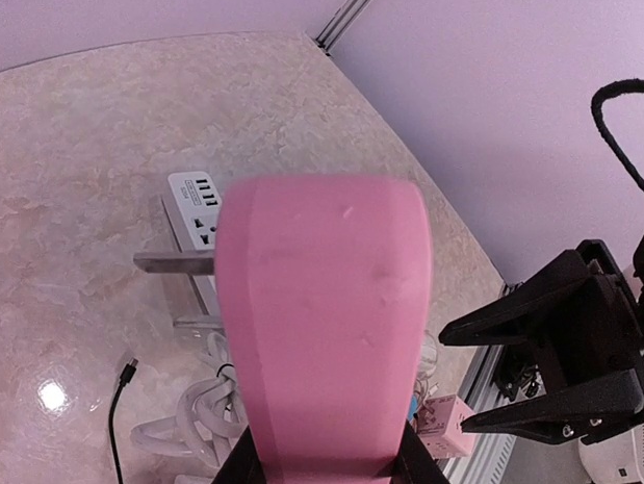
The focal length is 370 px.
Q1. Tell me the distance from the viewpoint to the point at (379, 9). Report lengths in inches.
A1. 28 in

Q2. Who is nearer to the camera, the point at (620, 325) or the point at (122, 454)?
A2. the point at (620, 325)

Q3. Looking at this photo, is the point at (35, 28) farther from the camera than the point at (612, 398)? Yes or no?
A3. yes

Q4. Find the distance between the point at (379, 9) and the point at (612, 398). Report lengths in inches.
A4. 33 in

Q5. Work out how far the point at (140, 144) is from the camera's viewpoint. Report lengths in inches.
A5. 15 in

